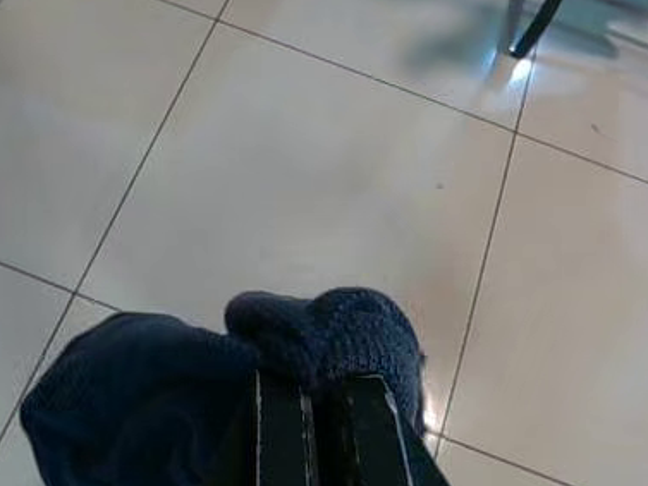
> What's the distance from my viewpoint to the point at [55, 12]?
Estimated at 40in.
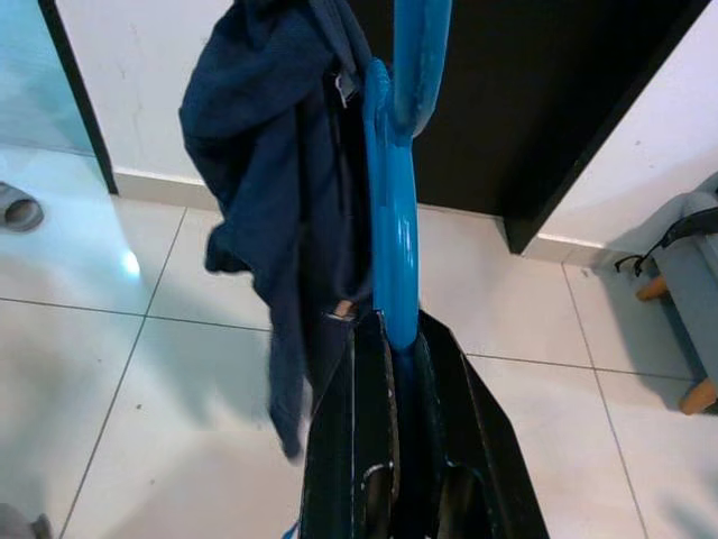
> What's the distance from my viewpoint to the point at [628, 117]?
Estimated at 36in.
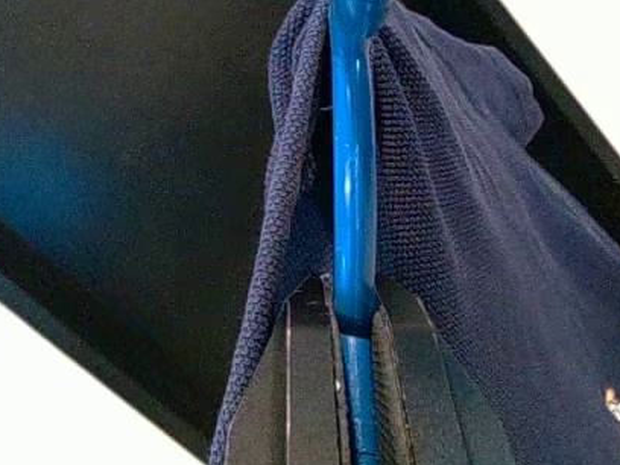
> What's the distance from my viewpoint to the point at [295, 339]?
Estimated at 3in.
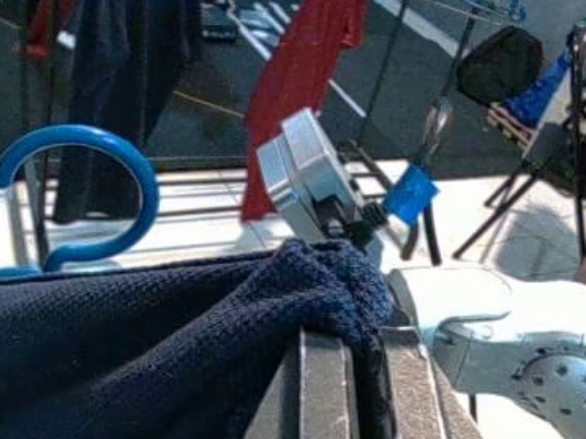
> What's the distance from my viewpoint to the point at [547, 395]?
Estimated at 12in.
